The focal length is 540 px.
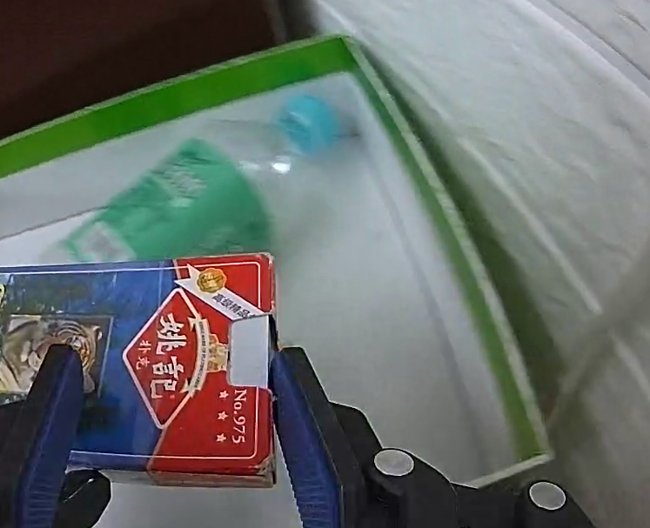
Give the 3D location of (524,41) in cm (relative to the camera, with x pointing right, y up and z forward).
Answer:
(6.3, 6.3, 14.4)

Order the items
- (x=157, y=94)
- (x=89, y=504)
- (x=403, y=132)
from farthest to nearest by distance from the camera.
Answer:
(x=157, y=94) → (x=403, y=132) → (x=89, y=504)

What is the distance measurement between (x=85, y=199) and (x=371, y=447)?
24.8 centimetres

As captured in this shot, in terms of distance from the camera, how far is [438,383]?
0.220m

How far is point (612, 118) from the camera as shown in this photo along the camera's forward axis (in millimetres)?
124

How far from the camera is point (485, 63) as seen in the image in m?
0.169

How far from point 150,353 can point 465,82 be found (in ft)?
0.477

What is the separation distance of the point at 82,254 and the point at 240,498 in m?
0.120

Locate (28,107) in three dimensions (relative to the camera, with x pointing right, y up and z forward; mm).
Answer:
(-158, 86, 250)

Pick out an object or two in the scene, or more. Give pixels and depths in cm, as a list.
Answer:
- green box (411, 306): 23.9 cm

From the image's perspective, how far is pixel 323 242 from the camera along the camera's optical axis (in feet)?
0.861

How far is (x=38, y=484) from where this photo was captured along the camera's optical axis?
7.1 centimetres

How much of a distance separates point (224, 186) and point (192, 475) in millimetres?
137

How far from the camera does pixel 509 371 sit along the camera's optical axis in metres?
0.159

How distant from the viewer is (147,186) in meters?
0.218

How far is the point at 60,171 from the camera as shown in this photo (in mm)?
261

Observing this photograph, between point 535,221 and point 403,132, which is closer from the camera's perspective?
point 535,221
